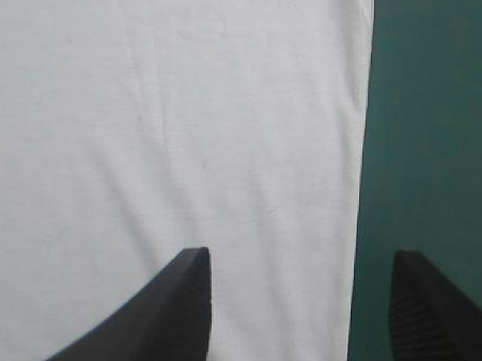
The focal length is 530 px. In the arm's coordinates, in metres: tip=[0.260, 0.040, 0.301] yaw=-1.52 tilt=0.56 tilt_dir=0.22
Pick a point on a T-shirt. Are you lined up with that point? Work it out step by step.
T-shirt: at (161, 71)
Going straight down, the gripper lands at: (330, 264)
Error right in the picture ≈ -0.119 m
Error up in the picture ≈ 0.129 m
Picture right, in the arm's axes = (cos(yaw), sin(yaw)) = (cos(-1.52), sin(-1.52)) = (0.051, -0.999)
Picture up, in the arm's axes = (-sin(yaw), cos(yaw)) = (0.999, 0.051)
Move = error right × picture right + error up × picture up = -0.119 × (0.051, -0.999) + 0.129 × (0.999, 0.051) = (0.123, 0.125) m
Target = tip + move = (0.260, 0.040) + (0.123, 0.125) = (0.383, 0.165) m
Distance to move = √(0.123² + 0.125²) = 0.175 m
Lined up (within 0.02 m)? 0.175 ≥ 0.02, so no
